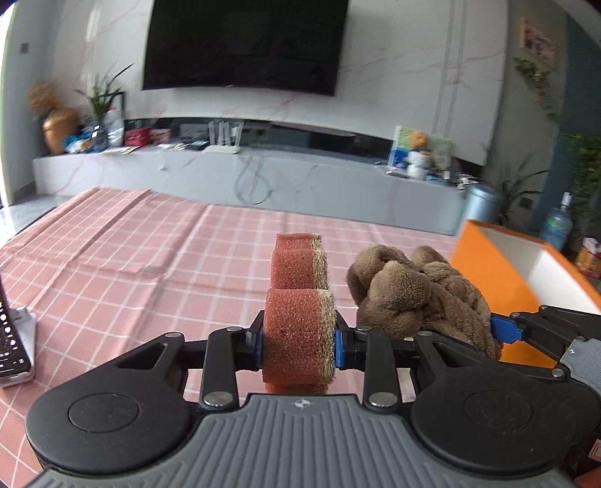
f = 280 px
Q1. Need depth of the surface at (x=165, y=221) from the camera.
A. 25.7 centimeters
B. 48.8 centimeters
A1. B. 48.8 centimeters

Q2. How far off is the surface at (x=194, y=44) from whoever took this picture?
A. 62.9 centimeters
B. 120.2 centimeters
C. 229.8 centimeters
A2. B. 120.2 centimeters

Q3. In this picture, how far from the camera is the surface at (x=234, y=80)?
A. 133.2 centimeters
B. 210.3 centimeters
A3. A. 133.2 centimeters

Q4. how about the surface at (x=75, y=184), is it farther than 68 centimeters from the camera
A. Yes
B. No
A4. A. Yes

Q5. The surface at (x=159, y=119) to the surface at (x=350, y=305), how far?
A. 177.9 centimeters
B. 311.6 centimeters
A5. A. 177.9 centimeters

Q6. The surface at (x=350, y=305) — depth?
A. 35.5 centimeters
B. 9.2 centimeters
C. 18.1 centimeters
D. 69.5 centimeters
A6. A. 35.5 centimeters

